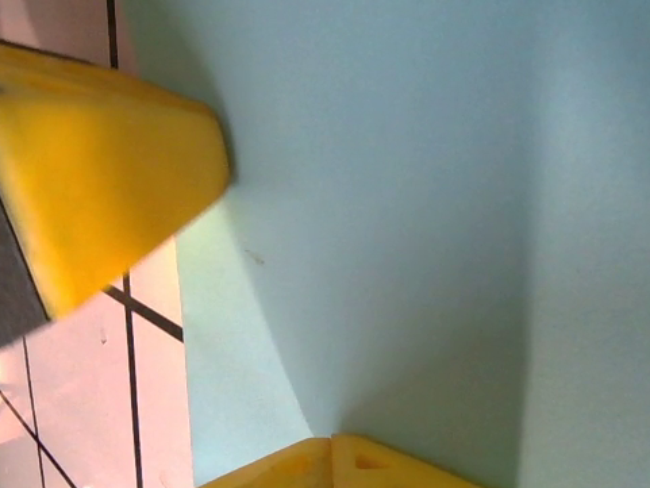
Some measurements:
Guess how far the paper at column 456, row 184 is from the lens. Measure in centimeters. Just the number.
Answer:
7.0
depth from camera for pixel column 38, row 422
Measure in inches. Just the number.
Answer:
9.0
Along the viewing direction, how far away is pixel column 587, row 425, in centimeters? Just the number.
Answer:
6.3
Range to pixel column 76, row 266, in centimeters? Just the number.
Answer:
8.1
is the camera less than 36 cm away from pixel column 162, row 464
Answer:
yes
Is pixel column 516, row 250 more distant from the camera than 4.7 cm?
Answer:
yes
